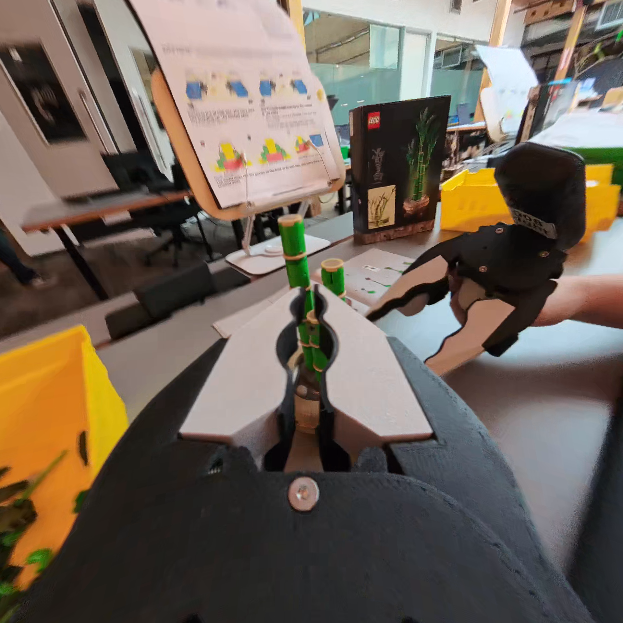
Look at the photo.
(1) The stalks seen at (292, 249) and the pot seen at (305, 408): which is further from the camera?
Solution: The pot
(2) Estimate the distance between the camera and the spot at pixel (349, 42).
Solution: 175.9 inches
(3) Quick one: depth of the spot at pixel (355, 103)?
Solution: 196.0 inches
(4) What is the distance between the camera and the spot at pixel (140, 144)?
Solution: 133.4 inches
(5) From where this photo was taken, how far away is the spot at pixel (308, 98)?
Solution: 20.7 inches
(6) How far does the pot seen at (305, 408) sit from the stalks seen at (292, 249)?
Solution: 4.9 inches
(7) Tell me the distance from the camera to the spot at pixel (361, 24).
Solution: 174.3 inches
